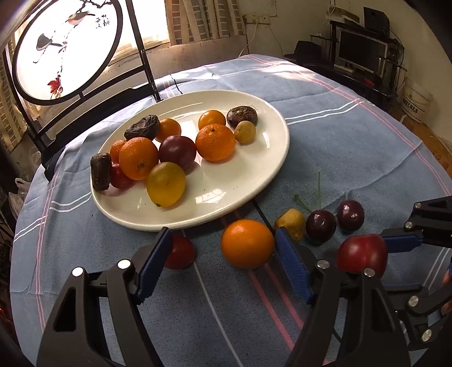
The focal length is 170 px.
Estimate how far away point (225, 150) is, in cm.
18.1
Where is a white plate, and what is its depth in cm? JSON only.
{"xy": [217, 189], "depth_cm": 17.1}
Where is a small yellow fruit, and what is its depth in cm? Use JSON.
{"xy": [245, 130], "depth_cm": 19.6}
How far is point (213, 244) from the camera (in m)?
0.141
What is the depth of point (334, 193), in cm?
14.8
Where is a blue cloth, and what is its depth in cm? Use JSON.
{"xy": [209, 314], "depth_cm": 10.3}
